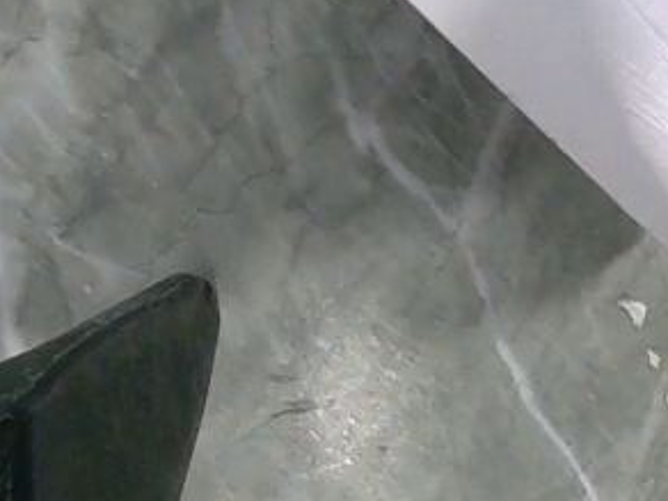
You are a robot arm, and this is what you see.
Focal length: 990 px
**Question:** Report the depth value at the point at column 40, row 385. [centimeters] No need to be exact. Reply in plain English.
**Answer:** Roughly 10 cm.

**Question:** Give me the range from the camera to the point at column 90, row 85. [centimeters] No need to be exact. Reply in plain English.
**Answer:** I'd say 14 cm.

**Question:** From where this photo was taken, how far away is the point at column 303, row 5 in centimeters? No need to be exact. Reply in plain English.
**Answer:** Approximately 14 cm.

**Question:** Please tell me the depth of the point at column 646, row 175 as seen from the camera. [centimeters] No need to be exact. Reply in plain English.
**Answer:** 15 cm.

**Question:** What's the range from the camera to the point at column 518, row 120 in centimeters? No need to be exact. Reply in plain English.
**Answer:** About 15 cm.

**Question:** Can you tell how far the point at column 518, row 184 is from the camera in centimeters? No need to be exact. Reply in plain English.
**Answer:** Maybe 15 cm.

